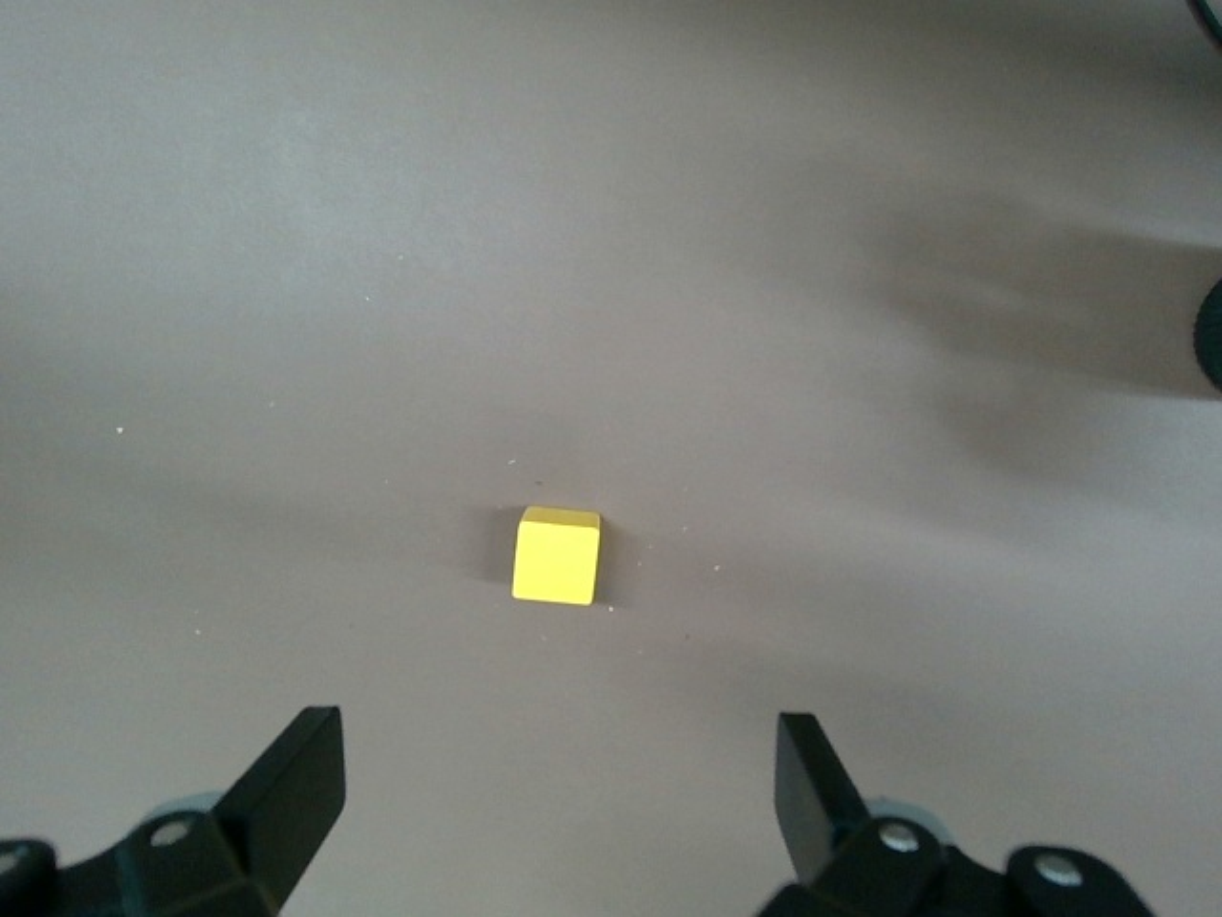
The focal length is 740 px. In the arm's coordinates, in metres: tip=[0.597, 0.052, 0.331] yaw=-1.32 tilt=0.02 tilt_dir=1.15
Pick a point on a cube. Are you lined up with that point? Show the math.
Cube: at (558, 554)
Where the gripper would land: (602, 499)
Offset right in the picture: about -0.027 m
Offset up in the picture: about -0.027 m
Picture right, in the arm's axes = (cos(yaw), sin(yaw)) = (cos(-1.32), sin(-1.32)) = (0.248, -0.969)
Picture up, in the arm's axes = (-sin(yaw), cos(yaw)) = (0.969, 0.248)
Move = offset right * picture right + offset up * picture up = -0.027 * (0.248, -0.969) + (-0.027) * (0.969, 0.248) = (-0.033, 0.019) m
Target = tip + move = (0.597, 0.052) + (-0.033, 0.019) = (0.564, 0.071) m
Length of the move = sqrt((-0.033)^2 + 0.019^2) = 0.038 m
Lined up (within 0.02 m)? 0.038 >= 0.02, so no
